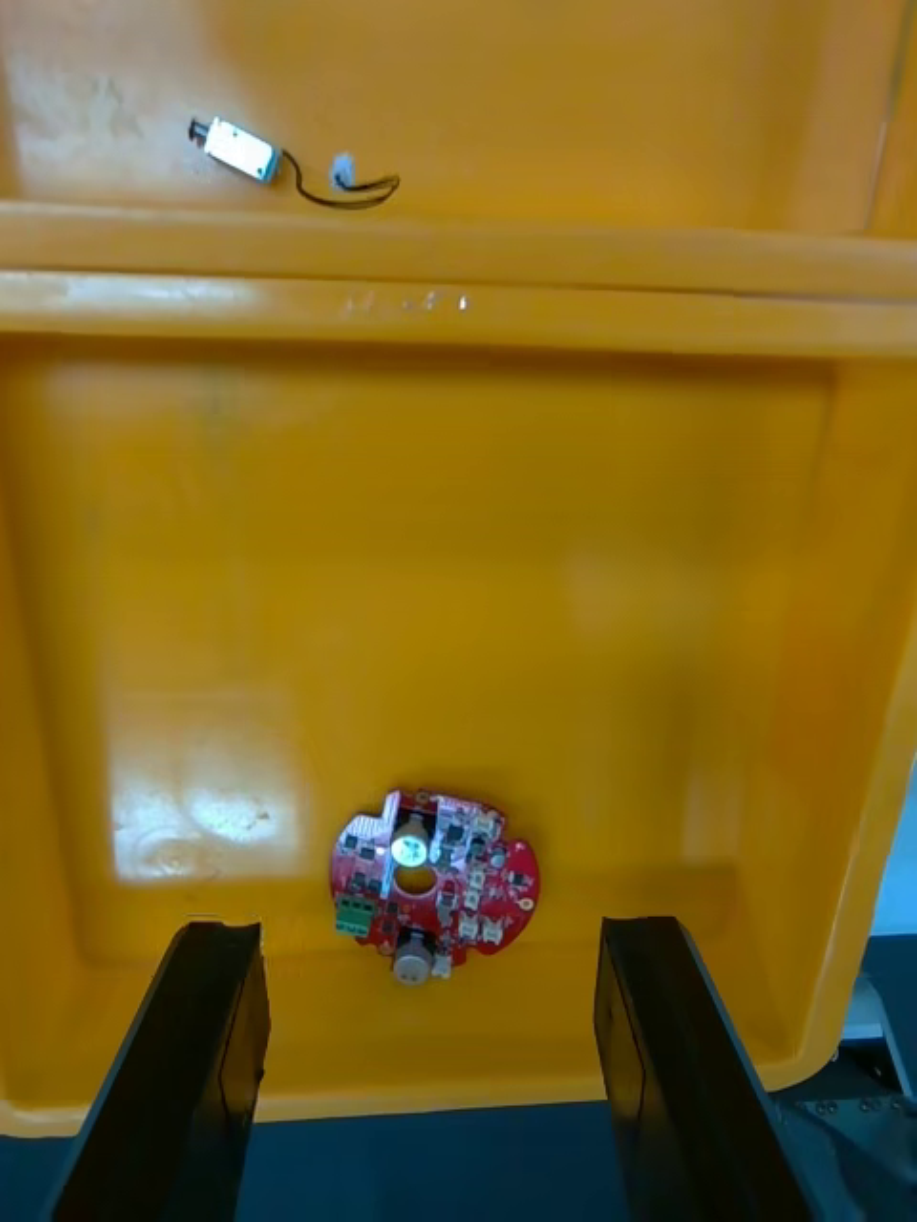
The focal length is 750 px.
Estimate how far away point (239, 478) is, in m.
0.27
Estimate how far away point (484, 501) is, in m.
0.28
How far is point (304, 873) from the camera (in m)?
0.33
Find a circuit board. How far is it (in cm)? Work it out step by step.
Pixel: (432, 894)
Endpoints: (350, 935), (507, 830)
Span in the image = sqrt((507 - 350)**2 + (935 - 830)**2) = 189 px
Physical span ~ 8.3 cm
Distance from the camera = focal length * physical span / span in the image = 750 * 8.3 / 189 = 32.9 cm
